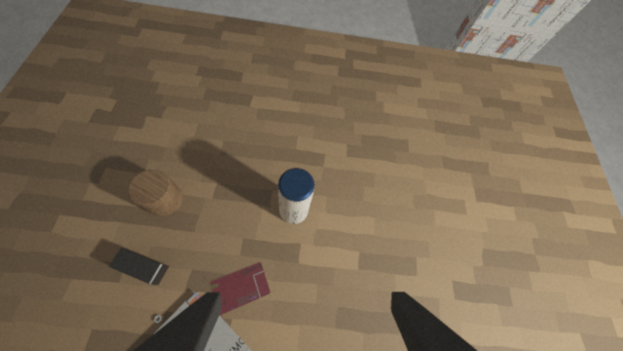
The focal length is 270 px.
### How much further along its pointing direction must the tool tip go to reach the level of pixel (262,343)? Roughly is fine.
25 centimeters.

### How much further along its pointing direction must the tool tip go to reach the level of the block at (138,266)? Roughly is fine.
28 centimeters.

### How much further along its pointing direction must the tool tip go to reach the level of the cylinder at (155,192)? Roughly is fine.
31 centimeters.

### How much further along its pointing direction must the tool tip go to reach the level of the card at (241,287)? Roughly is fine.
30 centimeters.

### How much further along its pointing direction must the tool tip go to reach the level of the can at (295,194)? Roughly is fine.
26 centimeters.

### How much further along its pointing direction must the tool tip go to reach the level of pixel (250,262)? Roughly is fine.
32 centimeters.

